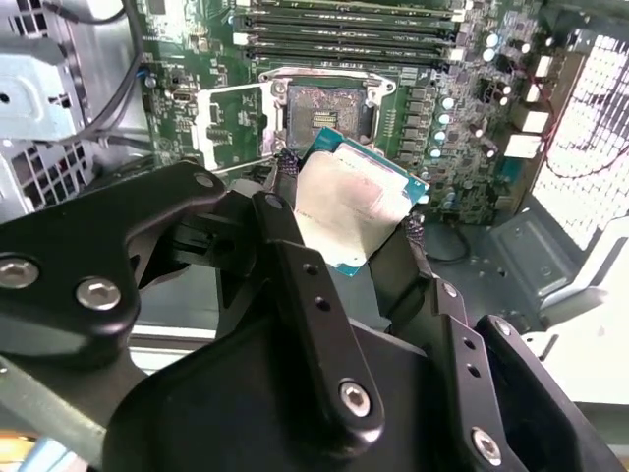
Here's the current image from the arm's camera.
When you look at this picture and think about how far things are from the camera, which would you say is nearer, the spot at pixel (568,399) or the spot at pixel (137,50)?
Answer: spot at pixel (568,399)
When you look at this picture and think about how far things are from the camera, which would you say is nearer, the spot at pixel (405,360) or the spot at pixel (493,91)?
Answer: spot at pixel (405,360)
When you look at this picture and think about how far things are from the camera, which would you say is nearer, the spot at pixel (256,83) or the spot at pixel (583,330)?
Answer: spot at pixel (583,330)
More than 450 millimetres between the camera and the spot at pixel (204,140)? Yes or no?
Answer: No
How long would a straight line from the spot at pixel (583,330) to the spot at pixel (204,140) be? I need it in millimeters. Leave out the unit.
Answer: 269
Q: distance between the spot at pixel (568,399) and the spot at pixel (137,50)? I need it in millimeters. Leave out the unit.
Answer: 304
